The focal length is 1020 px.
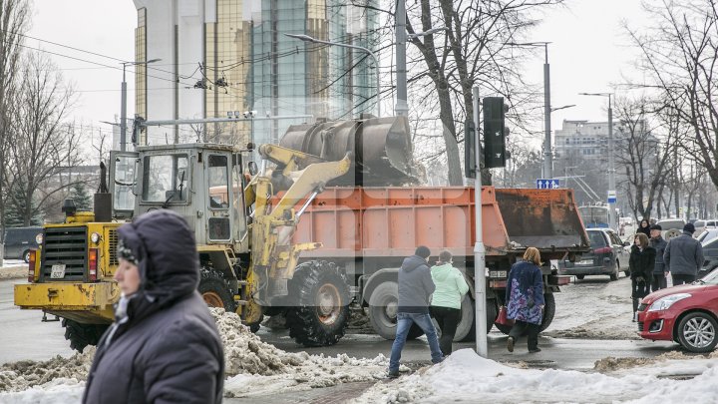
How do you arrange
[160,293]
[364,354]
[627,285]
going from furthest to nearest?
[627,285]
[364,354]
[160,293]

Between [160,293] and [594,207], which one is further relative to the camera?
[594,207]

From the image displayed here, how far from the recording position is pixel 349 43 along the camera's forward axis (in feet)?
84.5

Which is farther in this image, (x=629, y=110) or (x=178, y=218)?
(x=629, y=110)

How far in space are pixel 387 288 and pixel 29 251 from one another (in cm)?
564

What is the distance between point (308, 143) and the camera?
1862 centimetres

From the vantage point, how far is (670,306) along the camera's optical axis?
47.6 feet

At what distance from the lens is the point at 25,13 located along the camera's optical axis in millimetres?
36656

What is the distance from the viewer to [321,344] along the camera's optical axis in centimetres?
1602

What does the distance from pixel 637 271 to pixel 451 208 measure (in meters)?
4.89

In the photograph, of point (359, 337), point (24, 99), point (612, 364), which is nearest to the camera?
point (612, 364)

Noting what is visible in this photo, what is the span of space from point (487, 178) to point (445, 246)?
889 cm

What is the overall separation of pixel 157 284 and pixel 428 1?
22684 millimetres

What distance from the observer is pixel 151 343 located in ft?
10.5

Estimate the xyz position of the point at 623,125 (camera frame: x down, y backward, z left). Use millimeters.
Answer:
(-3644, -48500, -12564)

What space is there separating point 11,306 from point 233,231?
1057cm

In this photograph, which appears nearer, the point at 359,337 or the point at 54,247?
the point at 54,247

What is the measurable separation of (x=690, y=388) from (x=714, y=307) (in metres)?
5.36

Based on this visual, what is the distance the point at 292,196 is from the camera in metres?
16.7

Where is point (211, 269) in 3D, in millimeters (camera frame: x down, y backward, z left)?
(994, -14984, 2157)

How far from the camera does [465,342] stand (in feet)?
53.7

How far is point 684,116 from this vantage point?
1118 inches

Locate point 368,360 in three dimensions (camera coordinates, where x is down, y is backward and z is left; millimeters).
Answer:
(2102, -13547, -126)
